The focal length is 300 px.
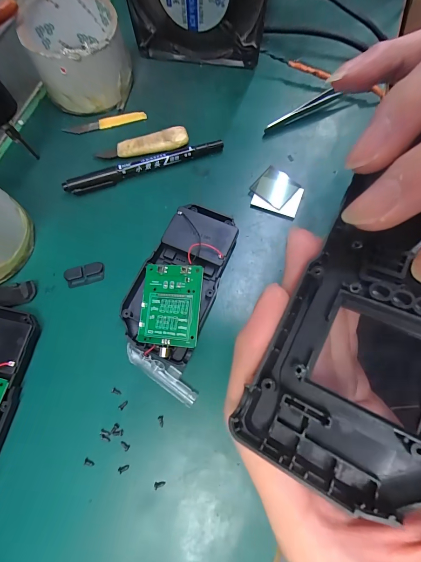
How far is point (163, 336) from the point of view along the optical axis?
0.662 ft

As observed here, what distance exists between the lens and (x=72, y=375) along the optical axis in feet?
0.681

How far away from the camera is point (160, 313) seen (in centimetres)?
20.6

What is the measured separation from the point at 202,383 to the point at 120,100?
262 mm

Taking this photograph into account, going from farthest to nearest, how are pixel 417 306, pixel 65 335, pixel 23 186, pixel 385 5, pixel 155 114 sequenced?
pixel 385 5 → pixel 155 114 → pixel 23 186 → pixel 65 335 → pixel 417 306

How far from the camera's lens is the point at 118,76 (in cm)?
26.0

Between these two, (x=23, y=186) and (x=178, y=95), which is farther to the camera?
(x=178, y=95)

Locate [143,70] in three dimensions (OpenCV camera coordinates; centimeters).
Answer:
(-6.7, -21.2, 29.7)

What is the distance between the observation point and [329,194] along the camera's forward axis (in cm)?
24.3

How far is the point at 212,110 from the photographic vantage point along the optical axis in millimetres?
284

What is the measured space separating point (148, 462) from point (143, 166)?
0.222m

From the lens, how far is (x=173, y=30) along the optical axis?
27.3 centimetres

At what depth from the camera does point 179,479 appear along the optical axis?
0.610 ft

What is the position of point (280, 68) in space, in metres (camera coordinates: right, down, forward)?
(0.067, -0.204, 0.284)

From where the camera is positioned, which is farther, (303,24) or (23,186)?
(303,24)

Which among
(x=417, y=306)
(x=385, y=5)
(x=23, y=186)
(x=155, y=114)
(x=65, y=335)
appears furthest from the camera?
(x=385, y=5)

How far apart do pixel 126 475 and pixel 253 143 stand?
0.916 feet

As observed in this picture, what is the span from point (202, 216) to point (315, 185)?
0.332ft

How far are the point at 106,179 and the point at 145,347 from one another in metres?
0.145

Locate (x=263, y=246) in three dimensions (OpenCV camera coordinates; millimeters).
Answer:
(42, -27, 234)

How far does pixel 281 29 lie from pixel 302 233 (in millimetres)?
292

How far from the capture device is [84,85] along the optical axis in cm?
24.9

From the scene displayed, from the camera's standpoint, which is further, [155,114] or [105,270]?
[155,114]
